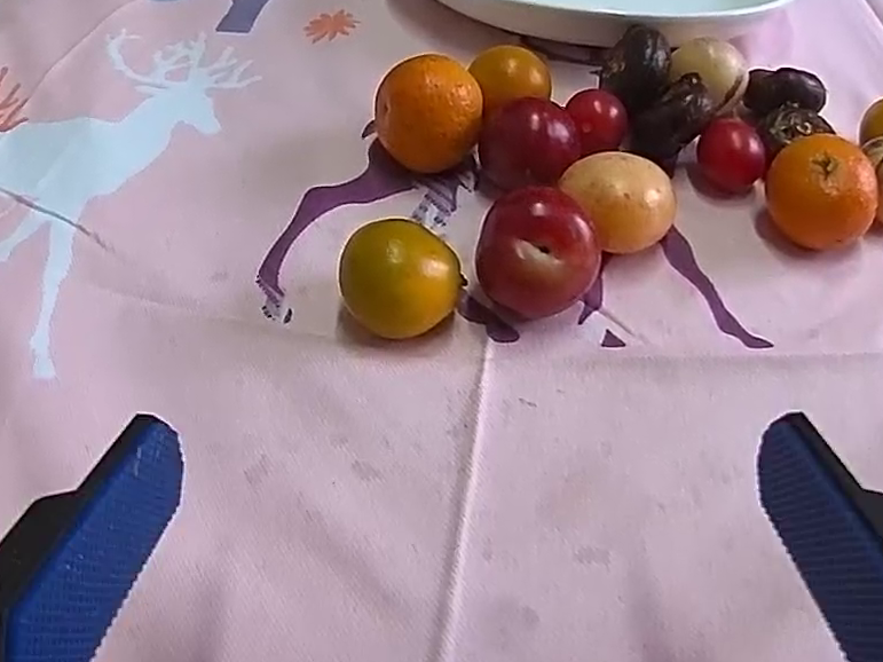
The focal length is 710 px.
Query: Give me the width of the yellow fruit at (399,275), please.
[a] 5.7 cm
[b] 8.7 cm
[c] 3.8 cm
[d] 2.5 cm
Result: [c] 3.8 cm
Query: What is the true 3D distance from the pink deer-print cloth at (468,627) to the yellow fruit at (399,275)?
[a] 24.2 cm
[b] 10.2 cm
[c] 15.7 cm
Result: [b] 10.2 cm
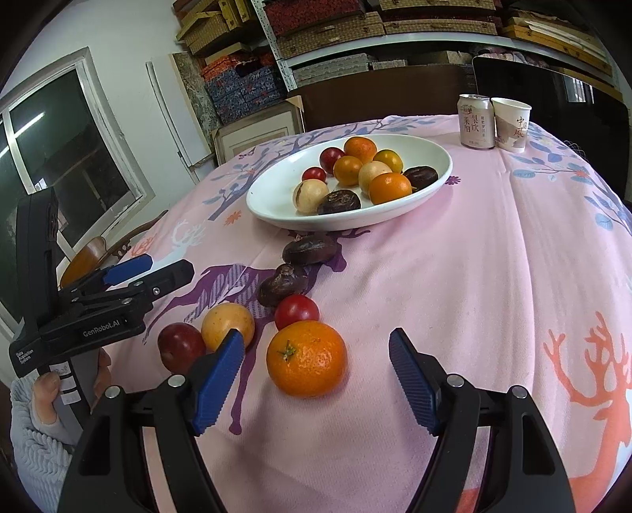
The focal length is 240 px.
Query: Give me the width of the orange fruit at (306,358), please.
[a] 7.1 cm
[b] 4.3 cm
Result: [b] 4.3 cm
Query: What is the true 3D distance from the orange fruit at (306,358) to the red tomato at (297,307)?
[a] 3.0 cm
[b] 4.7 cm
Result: [b] 4.7 cm
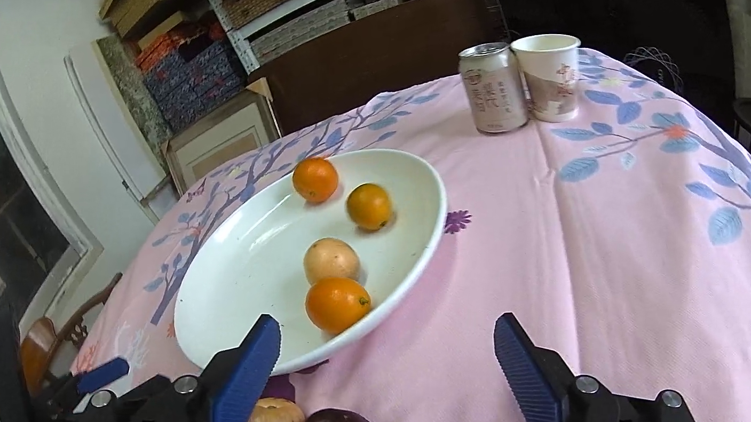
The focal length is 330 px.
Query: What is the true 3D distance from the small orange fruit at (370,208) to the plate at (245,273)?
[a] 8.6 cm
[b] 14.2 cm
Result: [b] 14.2 cm
